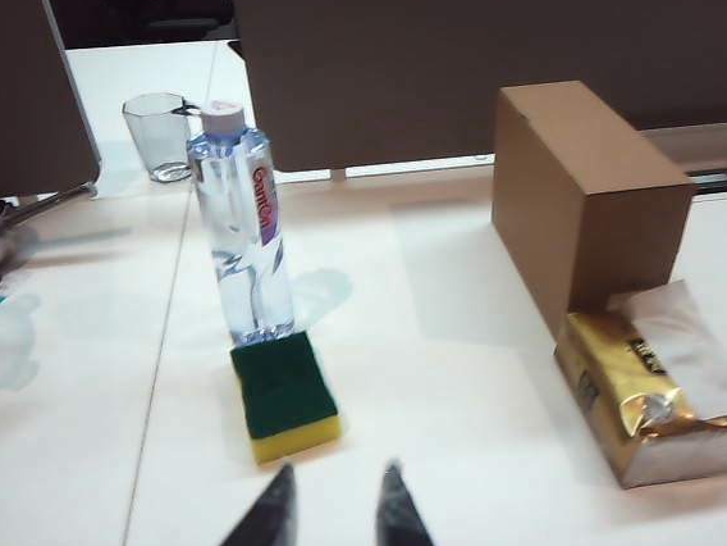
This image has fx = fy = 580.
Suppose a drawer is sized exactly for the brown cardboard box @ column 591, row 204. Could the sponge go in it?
Yes
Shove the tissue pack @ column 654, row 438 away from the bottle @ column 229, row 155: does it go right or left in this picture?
Right
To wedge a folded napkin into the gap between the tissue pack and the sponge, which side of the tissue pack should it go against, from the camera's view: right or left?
Left
